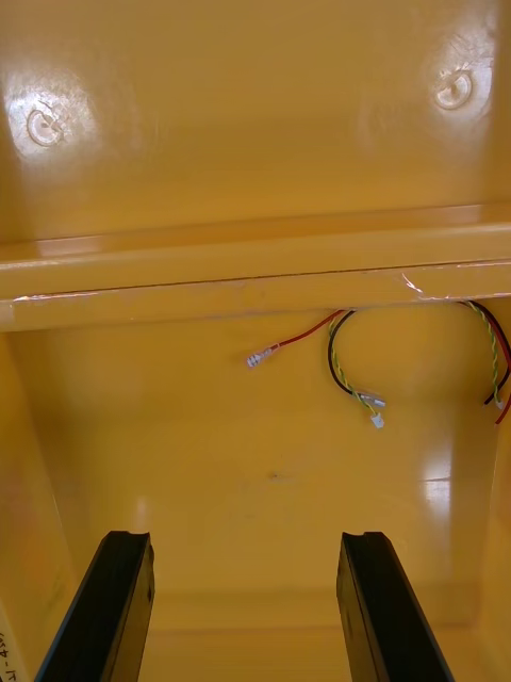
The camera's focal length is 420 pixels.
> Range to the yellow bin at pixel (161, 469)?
27.9 cm
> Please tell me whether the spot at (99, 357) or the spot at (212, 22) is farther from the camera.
the spot at (99, 357)
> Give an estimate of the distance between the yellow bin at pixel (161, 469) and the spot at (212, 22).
25.4 cm
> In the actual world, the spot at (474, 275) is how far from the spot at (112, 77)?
19.5 cm
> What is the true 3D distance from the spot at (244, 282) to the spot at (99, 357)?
12.4 cm
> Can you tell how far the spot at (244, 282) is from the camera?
17.5 cm
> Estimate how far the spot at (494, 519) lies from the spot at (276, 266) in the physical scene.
24.5 cm
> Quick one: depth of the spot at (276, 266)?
17.2 cm
